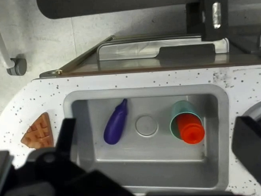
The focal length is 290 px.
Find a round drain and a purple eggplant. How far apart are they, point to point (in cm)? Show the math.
Round drain: pixel (146, 125), depth: about 53.4 cm
Purple eggplant: pixel (116, 123), depth: about 52.6 cm
Difference across the image: about 5.7 cm
Depth difference = 53.4 - 52.6 = 0.8 cm
Straight-line distance = sqrt(difference across the image^2 + depth difference^2) = sqrt(5.7^2 + 0.8^2) = 5.8 cm
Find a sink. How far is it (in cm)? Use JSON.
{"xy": [146, 92], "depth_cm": 44.0}
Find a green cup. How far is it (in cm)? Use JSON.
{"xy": [182, 107], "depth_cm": 47.0}
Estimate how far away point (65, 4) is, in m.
0.278
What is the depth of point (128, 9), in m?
0.269
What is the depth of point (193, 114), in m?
0.439
